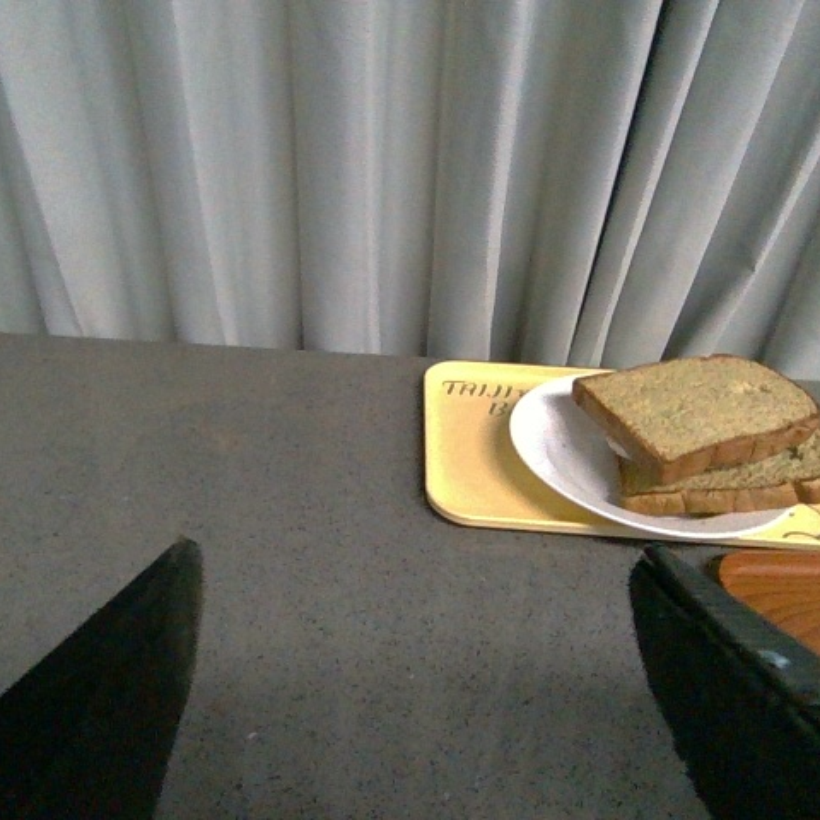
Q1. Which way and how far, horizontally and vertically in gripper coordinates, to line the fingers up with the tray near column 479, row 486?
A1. Right 88 mm, down 231 mm

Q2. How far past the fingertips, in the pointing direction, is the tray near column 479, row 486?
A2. 343 mm

